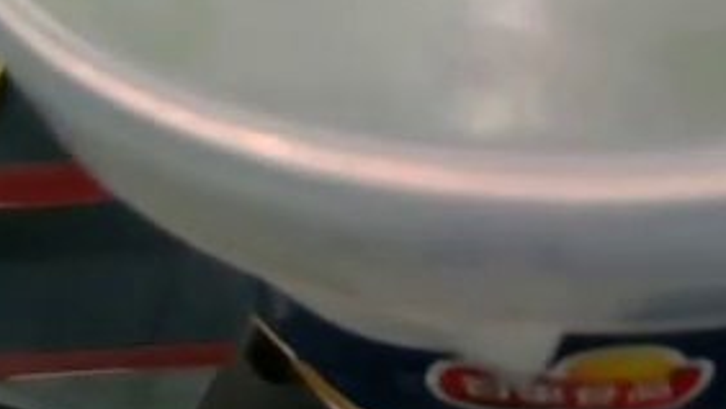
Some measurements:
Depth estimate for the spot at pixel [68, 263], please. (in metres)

The camera is 1.159 metres from the spot at pixel [68, 263].

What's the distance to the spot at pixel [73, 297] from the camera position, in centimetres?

Maybe 114.3 centimetres.

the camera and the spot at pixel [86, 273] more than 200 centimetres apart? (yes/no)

No.

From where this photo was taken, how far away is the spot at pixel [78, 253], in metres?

Approximately 1.162 metres.

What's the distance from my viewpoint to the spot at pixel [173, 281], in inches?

Somewhere near 44.3 inches.

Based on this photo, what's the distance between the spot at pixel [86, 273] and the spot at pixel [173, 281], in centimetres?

The distance is about 11.7 centimetres.

